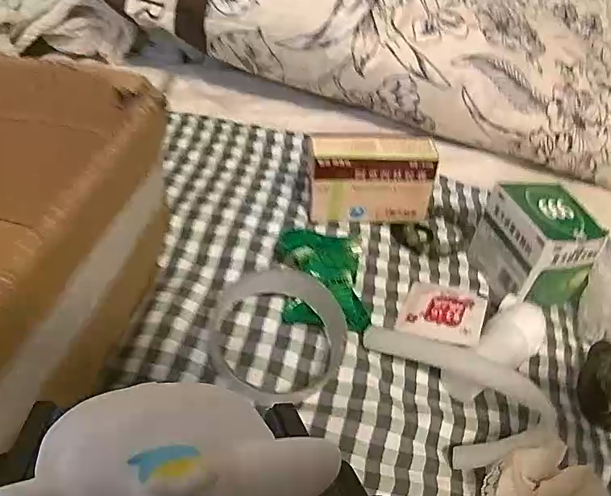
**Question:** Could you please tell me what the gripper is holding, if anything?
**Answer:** The gripper doesn't appear to be holding anything.

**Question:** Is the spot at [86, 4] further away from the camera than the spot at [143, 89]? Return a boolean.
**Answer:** true

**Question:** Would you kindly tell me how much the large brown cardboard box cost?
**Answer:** I can't tell from the photo what the cardboard box cost.

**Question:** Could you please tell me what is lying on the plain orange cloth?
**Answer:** The cloth is checked, not plain orange.

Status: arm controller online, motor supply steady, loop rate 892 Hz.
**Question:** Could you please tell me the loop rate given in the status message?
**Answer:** 892 Hz

